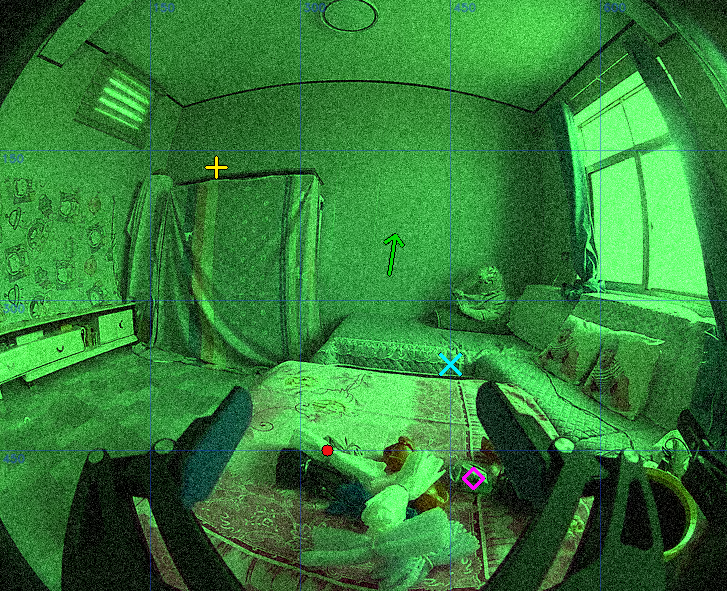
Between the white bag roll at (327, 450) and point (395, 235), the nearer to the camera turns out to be the white bag roll at (327, 450).
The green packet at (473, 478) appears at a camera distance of 34.0 cm.
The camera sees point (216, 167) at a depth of 254.6 cm.
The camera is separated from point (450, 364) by 163.1 cm.
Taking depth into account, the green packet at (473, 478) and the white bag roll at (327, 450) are 22.6 cm apart.
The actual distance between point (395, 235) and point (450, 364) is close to 140.8 cm.
